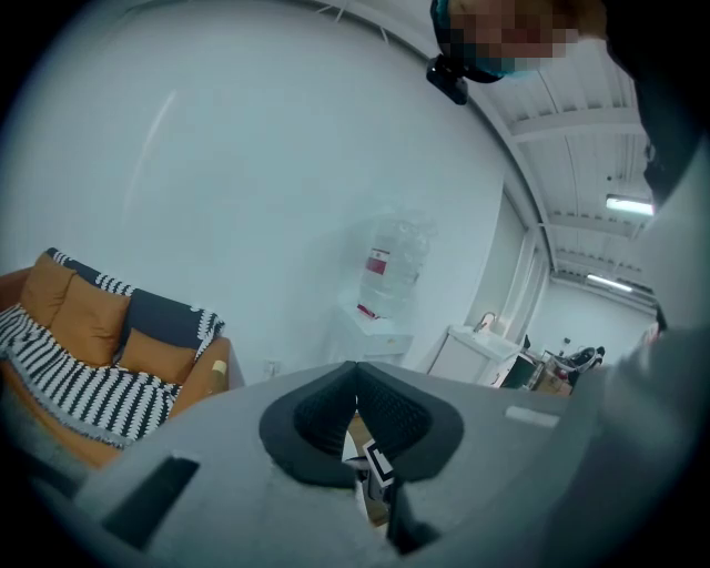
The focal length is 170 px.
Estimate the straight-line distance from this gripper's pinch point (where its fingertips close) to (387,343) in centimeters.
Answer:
63.5

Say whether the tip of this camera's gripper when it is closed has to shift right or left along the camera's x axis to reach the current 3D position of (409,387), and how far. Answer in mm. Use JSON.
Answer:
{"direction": "right", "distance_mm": 19}

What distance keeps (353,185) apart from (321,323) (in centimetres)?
73.8

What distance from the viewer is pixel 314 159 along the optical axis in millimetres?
673

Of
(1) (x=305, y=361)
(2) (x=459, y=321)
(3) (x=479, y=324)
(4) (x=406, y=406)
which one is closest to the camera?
(4) (x=406, y=406)

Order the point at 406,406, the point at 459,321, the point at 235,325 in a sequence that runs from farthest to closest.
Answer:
1. the point at 459,321
2. the point at 235,325
3. the point at 406,406

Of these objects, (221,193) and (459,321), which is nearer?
(221,193)

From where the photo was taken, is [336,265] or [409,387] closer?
[409,387]

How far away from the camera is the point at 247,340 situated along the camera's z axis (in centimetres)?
76.1

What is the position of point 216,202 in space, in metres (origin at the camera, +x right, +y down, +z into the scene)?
(-0.607, -0.347, 0.567)

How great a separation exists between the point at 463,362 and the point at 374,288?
3.734 ft

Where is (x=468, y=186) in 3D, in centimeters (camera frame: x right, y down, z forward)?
(90.0, -75.9, 108.5)

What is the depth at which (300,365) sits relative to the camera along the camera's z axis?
0.903m

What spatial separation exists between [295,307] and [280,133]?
850 millimetres

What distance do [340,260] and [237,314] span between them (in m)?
0.579

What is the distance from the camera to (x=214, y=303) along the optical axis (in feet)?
2.167

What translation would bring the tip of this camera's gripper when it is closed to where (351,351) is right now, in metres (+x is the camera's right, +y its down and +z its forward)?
(-0.029, 0.251, 0.590)

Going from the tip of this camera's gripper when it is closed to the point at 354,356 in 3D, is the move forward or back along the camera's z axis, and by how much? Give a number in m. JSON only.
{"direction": "forward", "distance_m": 0.562}

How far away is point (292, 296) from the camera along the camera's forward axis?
795mm

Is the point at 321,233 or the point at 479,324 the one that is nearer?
the point at 321,233

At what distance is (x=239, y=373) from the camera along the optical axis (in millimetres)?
780

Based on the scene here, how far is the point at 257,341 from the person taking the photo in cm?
78.2

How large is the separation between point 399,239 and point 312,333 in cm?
66.1

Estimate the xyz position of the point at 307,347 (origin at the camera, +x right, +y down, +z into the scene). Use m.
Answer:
(-0.272, 0.375, 0.892)

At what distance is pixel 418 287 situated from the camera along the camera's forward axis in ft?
3.574

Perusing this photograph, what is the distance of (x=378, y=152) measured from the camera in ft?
2.526

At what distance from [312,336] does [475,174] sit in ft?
5.750
